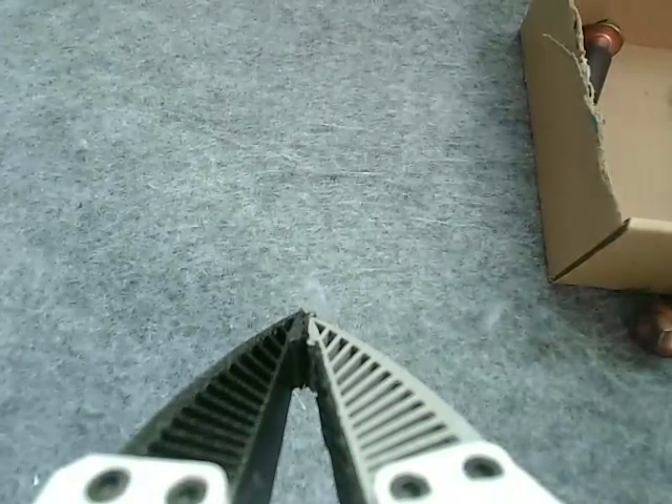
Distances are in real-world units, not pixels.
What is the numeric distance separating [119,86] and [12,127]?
0.167 feet

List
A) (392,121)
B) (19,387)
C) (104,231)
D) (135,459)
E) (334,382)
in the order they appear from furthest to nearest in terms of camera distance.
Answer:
(392,121)
(104,231)
(19,387)
(334,382)
(135,459)

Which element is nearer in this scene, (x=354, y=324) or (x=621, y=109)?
(x=354, y=324)

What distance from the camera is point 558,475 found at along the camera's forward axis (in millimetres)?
165

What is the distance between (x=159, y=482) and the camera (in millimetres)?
72

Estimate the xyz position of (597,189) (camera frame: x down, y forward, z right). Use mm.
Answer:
(-22, 164, 90)

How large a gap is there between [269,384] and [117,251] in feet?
0.396

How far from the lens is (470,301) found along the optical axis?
190mm

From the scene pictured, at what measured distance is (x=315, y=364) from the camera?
0.381 feet

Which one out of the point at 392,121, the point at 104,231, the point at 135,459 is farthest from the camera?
the point at 392,121

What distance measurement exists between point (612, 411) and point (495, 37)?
192mm

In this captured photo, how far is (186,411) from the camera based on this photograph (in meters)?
0.092

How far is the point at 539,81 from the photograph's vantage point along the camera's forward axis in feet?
0.735

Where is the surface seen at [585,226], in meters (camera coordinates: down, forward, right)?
(-0.009, 0.171, 0.090)

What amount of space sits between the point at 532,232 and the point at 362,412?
0.471ft

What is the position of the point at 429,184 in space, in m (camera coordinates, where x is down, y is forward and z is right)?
(-0.031, 0.214, 0.042)

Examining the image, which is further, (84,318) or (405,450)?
(84,318)

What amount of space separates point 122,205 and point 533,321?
176 millimetres

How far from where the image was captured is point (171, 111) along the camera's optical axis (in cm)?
22.5

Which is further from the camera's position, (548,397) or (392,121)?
(392,121)

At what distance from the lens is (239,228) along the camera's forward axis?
20.0 cm

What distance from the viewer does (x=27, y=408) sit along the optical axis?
16.6cm

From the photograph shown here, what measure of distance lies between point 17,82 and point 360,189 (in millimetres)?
175
